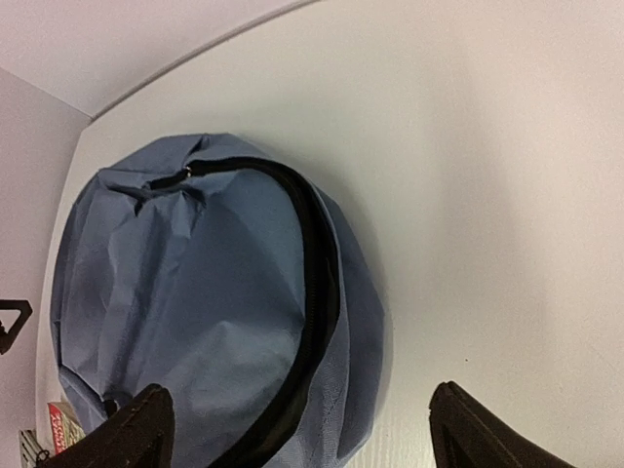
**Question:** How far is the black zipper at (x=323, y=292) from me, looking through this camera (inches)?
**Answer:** It's about 7.1 in away.

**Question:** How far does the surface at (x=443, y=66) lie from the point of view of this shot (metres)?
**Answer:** Looks like 0.246 m.

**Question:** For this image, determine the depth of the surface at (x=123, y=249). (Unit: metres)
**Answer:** I'd say 0.311 m.

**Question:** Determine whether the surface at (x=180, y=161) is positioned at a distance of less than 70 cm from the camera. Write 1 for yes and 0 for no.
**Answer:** 1

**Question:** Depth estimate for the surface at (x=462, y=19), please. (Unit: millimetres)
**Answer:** Roughly 248 mm from the viewpoint.

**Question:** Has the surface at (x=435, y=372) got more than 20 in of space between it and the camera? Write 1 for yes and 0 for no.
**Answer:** 0

